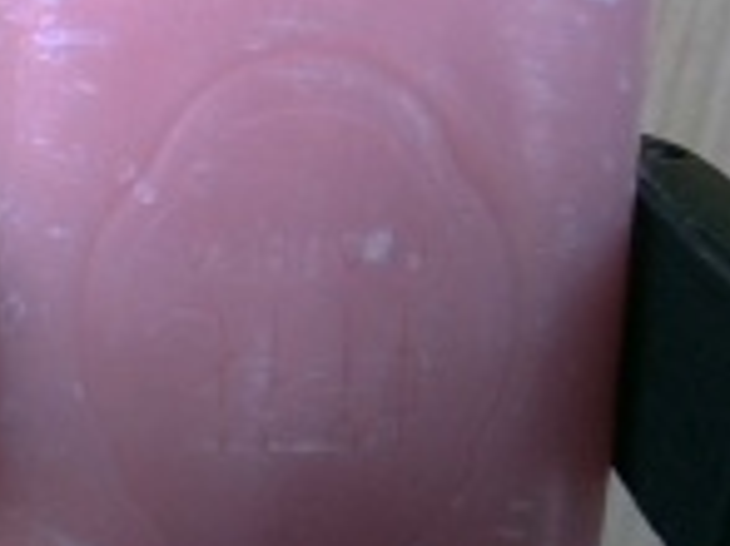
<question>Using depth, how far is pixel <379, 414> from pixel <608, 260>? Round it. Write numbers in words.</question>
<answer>two centimetres</answer>
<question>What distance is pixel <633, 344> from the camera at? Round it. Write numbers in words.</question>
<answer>nine centimetres</answer>
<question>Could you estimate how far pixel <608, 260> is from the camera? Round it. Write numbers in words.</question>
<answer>eight centimetres</answer>
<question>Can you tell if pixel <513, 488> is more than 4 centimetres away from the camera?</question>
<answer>yep</answer>
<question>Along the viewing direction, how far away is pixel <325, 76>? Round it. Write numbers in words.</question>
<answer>seven centimetres</answer>
